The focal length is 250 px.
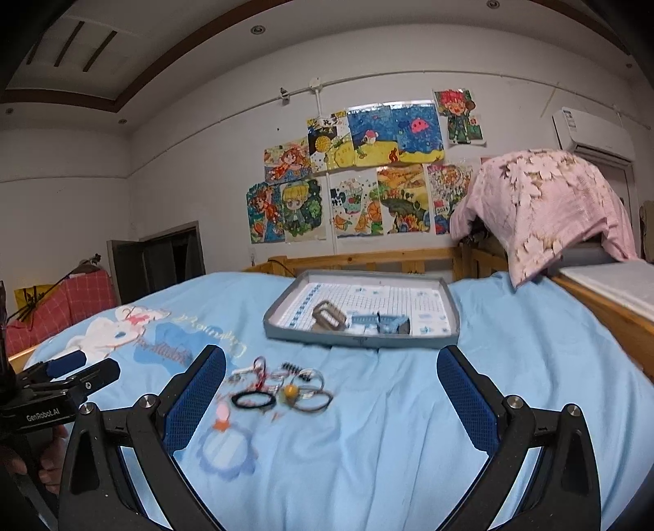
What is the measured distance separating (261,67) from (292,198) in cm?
106.4

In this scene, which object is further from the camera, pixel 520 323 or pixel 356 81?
pixel 356 81

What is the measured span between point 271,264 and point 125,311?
94.2 cm

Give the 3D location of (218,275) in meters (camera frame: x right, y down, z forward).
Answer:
(-0.319, -0.002, 0.675)

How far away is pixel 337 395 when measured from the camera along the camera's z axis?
0.285 metres

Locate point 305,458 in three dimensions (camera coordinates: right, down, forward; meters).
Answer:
(-0.021, 0.165, 0.184)

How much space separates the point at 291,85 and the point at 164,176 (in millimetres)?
1297

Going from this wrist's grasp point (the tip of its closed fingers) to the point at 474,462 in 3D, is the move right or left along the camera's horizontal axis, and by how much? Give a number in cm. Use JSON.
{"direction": "right", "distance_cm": 12.3}

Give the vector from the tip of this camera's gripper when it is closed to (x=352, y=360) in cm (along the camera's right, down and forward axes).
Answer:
(3.4, 9.0, 23.5)

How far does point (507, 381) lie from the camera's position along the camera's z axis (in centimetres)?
21.1

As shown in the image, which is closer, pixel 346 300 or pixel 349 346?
pixel 349 346

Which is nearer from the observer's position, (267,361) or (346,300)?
(267,361)

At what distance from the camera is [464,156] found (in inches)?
42.34

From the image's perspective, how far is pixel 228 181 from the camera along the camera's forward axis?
1.498 meters

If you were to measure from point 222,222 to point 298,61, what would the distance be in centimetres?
123.4

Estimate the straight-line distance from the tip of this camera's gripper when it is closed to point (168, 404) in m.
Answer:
0.087

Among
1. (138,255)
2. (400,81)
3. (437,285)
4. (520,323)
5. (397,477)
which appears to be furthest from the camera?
(138,255)

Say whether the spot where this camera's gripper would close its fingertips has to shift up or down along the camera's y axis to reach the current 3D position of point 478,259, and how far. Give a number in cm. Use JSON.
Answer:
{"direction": "up", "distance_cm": 11.2}

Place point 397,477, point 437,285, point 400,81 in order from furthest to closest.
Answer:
point 400,81 > point 437,285 > point 397,477

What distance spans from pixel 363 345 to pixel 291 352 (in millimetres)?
119

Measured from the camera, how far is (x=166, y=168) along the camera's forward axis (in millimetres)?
1660

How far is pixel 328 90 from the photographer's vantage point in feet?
3.927

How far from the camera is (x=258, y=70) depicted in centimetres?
127.5

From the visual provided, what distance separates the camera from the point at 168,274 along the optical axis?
1947mm

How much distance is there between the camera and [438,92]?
1023mm

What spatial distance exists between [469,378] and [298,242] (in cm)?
139.8

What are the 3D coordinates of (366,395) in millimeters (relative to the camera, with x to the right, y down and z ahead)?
(45, 144, 279)
